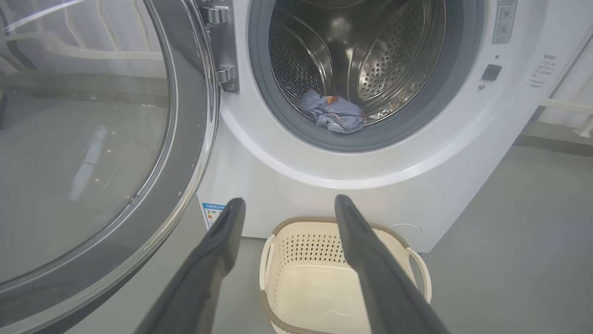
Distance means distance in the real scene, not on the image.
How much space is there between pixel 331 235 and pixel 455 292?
0.316 meters

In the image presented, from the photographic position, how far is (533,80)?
304 mm

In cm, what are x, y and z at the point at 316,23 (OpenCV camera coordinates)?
(5.2, -36.0, 57.8)

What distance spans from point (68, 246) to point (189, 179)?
11.3 cm

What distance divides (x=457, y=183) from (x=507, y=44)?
0.241 metres

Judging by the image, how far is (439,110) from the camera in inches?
14.15

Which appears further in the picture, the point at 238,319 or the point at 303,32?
the point at 303,32

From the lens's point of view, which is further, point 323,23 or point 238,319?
point 323,23

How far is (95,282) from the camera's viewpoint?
130mm

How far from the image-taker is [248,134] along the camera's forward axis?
0.401 meters

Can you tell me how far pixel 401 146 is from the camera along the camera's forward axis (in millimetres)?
403

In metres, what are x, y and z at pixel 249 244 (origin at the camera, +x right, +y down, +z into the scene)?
(-0.116, 0.207, 0.570)

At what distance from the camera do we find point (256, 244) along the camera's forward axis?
57.0cm

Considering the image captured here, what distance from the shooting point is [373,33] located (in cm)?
58.3

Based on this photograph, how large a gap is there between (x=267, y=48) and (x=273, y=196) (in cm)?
27.7

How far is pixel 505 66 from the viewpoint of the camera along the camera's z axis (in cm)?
31.0

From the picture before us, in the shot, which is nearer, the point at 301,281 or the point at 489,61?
the point at 489,61

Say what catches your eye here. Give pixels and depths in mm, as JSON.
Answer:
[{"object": "cream basket", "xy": [319, 282], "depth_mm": 511}, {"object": "white washing machine", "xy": [417, 195], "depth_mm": 445}]
